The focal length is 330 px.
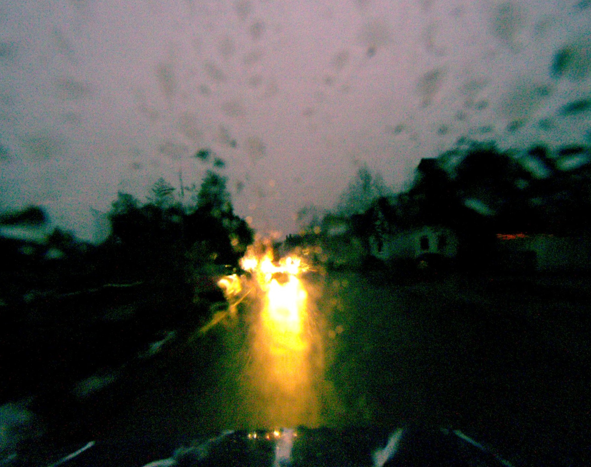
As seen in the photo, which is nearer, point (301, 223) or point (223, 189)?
point (223, 189)

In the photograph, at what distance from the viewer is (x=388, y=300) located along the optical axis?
44.2 feet

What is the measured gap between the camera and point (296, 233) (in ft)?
250

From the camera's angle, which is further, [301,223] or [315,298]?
[301,223]

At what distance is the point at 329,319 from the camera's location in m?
9.11

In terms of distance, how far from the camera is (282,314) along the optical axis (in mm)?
10227

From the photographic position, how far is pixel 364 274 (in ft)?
105

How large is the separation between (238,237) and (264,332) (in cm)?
3241

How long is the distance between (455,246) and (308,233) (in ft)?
165

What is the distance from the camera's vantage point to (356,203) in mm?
32303

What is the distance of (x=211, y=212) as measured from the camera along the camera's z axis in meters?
42.6

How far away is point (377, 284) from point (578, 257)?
1131cm

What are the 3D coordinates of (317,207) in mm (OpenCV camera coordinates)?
(4461, -4919, 66063)

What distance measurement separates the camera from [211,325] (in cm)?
844

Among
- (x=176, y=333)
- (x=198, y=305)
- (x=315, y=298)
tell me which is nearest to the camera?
(x=176, y=333)

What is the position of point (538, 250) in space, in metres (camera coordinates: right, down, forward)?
(14.00, 1.03, 19.25)

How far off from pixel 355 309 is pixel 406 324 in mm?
2892

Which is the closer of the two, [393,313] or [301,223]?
[393,313]

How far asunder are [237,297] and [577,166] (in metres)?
22.7

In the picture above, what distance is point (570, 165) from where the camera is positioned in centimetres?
2209

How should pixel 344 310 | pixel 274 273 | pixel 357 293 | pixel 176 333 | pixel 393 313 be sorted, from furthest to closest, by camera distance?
pixel 274 273 > pixel 357 293 > pixel 344 310 > pixel 393 313 > pixel 176 333

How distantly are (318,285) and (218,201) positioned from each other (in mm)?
26122

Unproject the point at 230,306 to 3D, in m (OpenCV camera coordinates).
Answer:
(-2.45, 2.76, 12.21)
